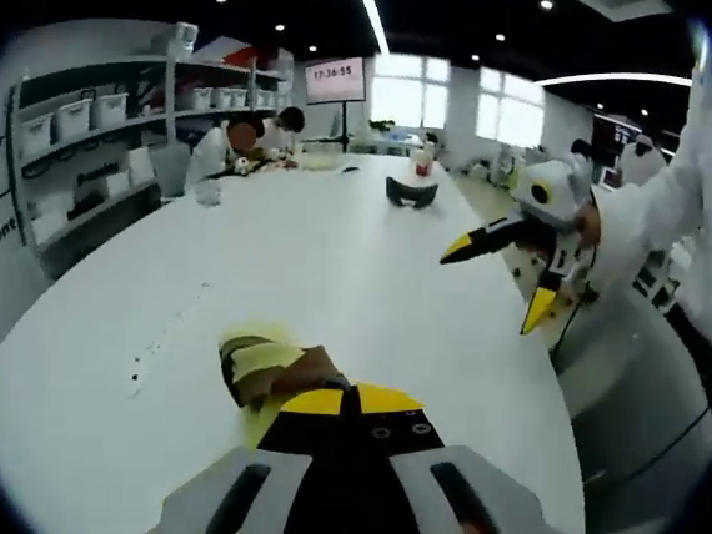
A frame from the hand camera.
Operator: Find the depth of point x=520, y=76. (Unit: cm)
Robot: roughly 290.1 cm
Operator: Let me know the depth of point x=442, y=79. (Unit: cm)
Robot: roughly 307.9 cm
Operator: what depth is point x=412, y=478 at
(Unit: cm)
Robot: roughly 4.7 cm
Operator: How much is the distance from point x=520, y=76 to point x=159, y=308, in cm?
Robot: roughly 512.9 cm
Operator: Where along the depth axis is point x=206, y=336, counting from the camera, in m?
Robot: roughly 0.227 m
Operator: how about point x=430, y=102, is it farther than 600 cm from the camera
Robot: no
